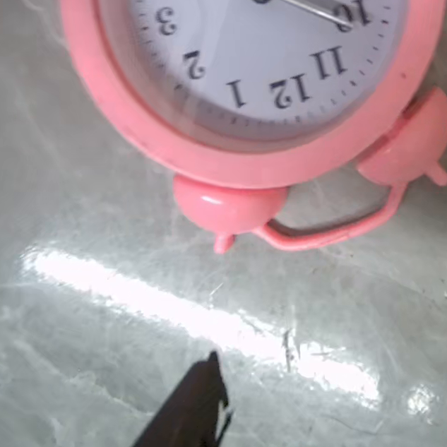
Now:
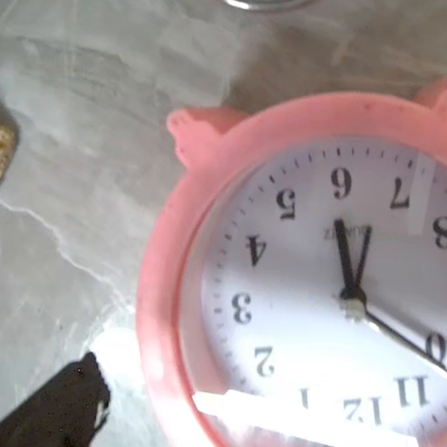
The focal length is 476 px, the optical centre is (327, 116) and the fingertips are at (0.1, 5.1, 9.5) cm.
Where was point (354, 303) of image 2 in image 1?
out of view
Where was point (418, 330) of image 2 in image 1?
[325, 5]
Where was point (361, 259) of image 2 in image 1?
out of view
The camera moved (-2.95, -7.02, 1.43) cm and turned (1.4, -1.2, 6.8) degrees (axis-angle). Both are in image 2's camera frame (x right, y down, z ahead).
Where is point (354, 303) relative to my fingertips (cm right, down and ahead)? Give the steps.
Match in image 1: out of view, so can't triangulate
Estimated depth ≈ 11.9 cm
Right of the camera ≈ 0.7 cm
Down from the camera ≈ 4.3 cm
Offset = (right, down, depth) - fingertips = (0.7, 4.3, 11.9) - (0.1, 5.1, 9.5) = (0.6, -0.8, 2.4) cm
Is that point where the fingertips would close? no
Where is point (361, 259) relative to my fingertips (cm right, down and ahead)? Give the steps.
Match in image 1: out of view, so can't triangulate
Estimated depth ≈ 11.9 cm
Right of the camera ≈ 0.9 cm
Down from the camera ≈ 3.3 cm
Offset = (right, down, depth) - fingertips = (0.9, 3.3, 11.9) - (0.1, 5.1, 9.5) = (0.8, -1.8, 2.4) cm
Is that point where the fingertips would close? no
